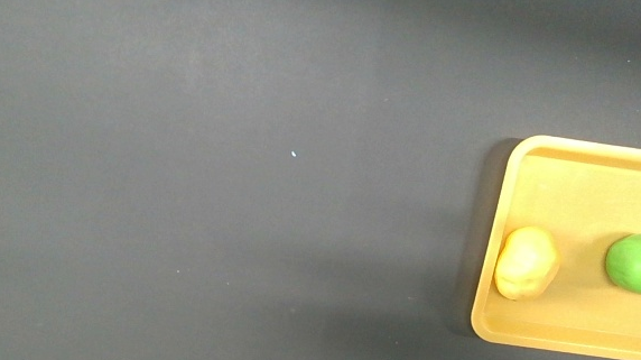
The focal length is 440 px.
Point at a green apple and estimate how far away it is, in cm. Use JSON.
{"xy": [624, 252], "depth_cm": 52.4}
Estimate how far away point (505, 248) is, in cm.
53.4
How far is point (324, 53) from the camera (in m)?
0.514
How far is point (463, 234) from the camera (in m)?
0.556
